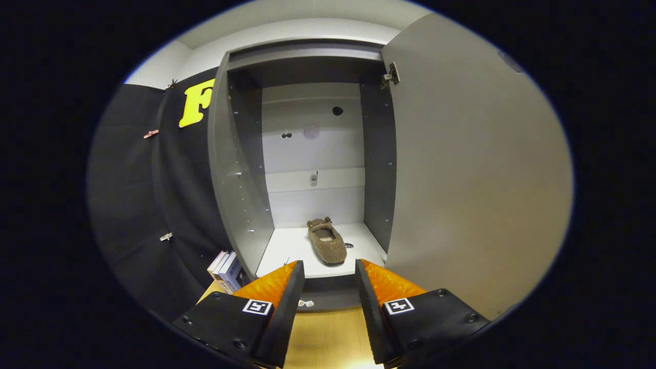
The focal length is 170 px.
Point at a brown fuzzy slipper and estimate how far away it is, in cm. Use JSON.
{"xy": [327, 242], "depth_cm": 38.2}
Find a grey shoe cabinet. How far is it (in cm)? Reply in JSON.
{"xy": [241, 169], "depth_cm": 34.7}
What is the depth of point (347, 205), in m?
0.601
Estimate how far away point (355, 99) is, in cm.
49.5
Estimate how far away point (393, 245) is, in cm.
32.9
